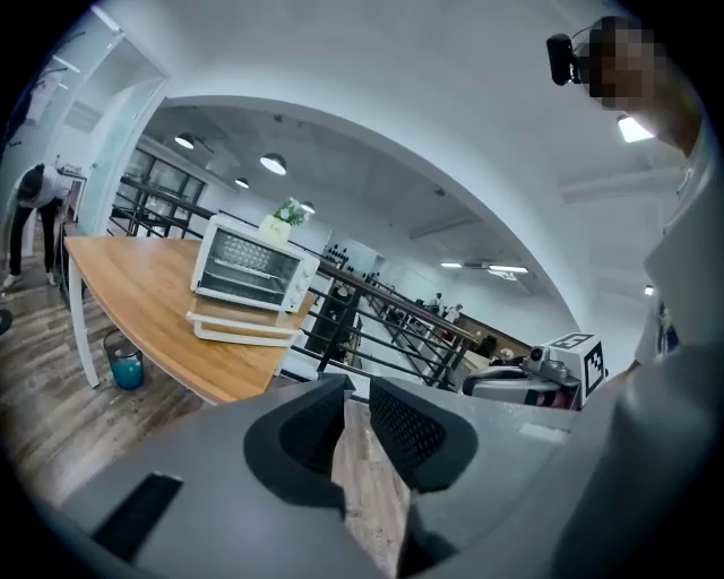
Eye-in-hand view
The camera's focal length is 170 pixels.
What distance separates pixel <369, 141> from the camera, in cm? approx. 127.7 cm
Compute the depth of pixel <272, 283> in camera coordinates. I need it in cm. approx. 72.7 cm
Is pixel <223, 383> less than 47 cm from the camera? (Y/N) Y
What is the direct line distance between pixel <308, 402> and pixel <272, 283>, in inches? approx. 29.9 in
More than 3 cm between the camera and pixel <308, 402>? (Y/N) Y
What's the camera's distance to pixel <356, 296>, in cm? approx. 139.7 cm
